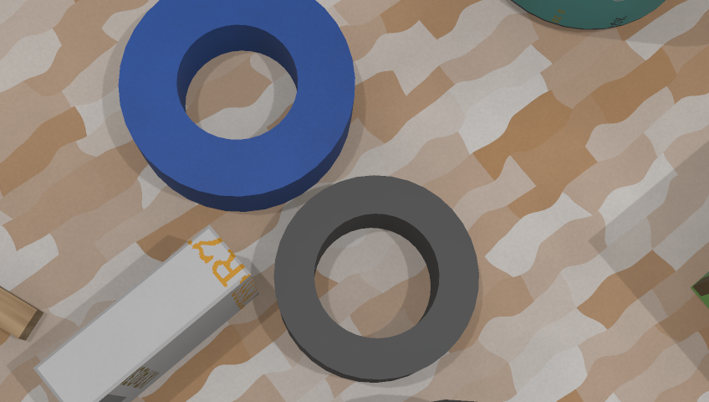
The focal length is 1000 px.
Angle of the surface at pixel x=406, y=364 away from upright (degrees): 90
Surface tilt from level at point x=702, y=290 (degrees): 90
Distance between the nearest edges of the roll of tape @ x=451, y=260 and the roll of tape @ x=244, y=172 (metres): 0.006
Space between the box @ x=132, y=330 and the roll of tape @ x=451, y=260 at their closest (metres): 0.005
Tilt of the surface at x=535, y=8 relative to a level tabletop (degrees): 90
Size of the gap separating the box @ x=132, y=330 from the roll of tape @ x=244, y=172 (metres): 0.011
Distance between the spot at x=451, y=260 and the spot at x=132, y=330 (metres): 0.082
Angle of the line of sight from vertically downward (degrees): 13
